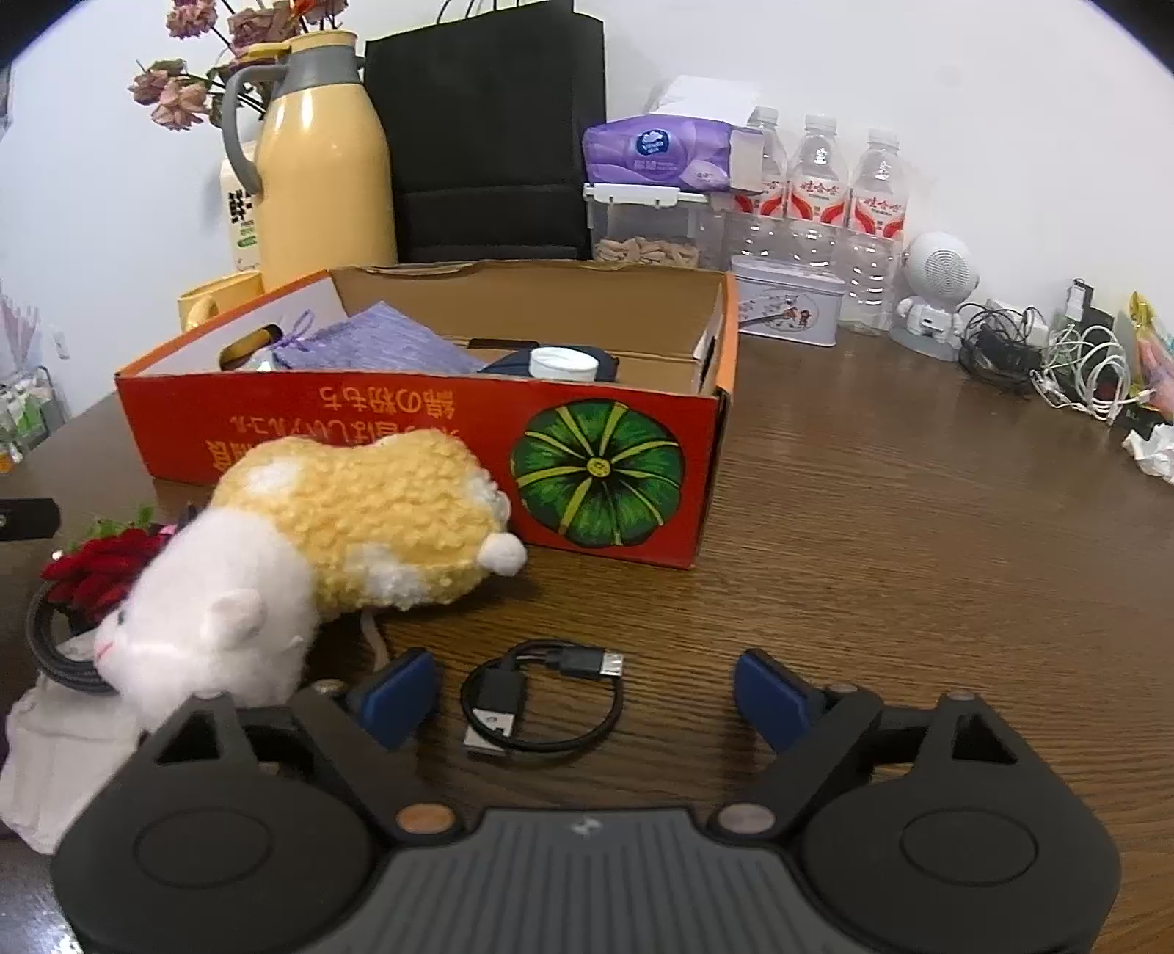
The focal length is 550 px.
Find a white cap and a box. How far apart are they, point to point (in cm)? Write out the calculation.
White cap: at (548, 362), depth ≈ 22.7 cm
Box: at (601, 468), depth ≈ 17.8 cm
Gap in the image plane ≈ 5.6 cm
Depth gap = 22.7 − 17.8 = 4.9 cm
Distance = √(gap in the image plane² + depth gap²) = √(5.6² + 4.9²) = 7.4 cm
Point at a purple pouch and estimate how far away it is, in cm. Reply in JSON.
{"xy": [642, 150], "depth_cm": 37.2}
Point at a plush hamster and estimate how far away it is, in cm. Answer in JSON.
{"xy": [312, 531], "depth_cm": 13.1}
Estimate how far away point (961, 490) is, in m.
0.252
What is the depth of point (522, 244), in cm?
47.4
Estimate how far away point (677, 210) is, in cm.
39.0
